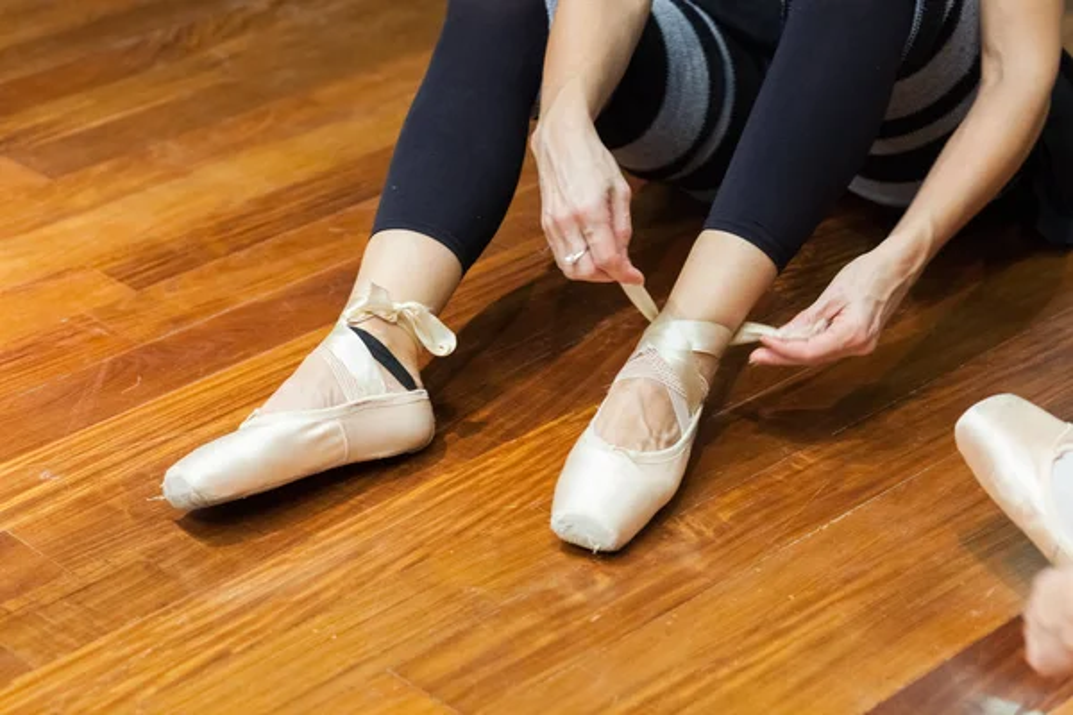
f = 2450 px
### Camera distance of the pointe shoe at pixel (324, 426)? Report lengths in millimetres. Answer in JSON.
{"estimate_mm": 1888}

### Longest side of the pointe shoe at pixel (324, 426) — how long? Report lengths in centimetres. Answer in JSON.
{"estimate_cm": 25.0}

